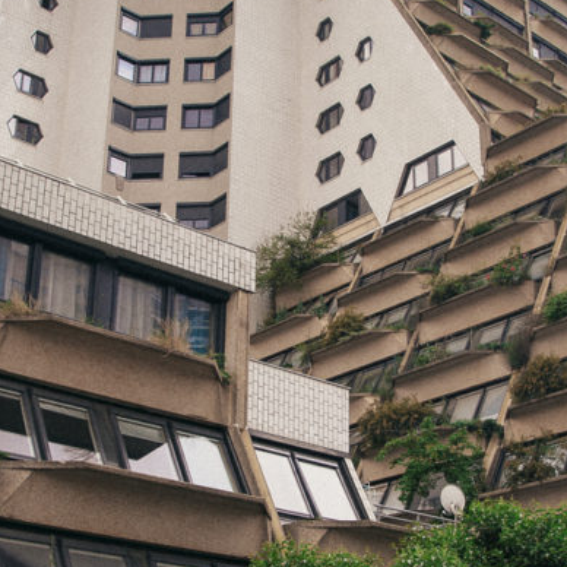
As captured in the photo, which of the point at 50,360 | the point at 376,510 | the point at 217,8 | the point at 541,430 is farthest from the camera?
the point at 217,8

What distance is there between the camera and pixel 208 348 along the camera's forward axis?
2327cm

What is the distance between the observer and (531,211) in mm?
46722

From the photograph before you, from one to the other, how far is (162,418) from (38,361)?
114 inches

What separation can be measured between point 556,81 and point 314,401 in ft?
163

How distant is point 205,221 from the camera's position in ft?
204

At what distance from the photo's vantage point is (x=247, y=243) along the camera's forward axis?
6009 cm

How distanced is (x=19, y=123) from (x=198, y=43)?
11.6 metres

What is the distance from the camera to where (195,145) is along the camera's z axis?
64.3 m

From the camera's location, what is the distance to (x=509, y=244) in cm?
4517

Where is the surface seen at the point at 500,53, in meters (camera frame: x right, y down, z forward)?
(11.29, -12.00, 62.25)

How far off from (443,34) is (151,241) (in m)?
39.0

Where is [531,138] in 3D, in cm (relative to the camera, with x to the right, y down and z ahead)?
(1027, -604, 4958)

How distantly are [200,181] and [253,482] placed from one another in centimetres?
4271

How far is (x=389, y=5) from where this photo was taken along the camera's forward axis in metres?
60.9

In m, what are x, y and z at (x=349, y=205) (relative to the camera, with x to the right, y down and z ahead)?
(3.30, -3.91, 58.97)

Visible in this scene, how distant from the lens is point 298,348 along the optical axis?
170ft

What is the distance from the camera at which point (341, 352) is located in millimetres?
48657

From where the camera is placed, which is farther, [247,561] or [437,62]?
[437,62]

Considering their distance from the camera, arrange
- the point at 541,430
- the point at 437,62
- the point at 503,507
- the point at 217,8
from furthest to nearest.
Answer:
the point at 217,8
the point at 437,62
the point at 541,430
the point at 503,507

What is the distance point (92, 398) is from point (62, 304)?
189 cm

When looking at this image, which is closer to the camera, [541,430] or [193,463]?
[193,463]
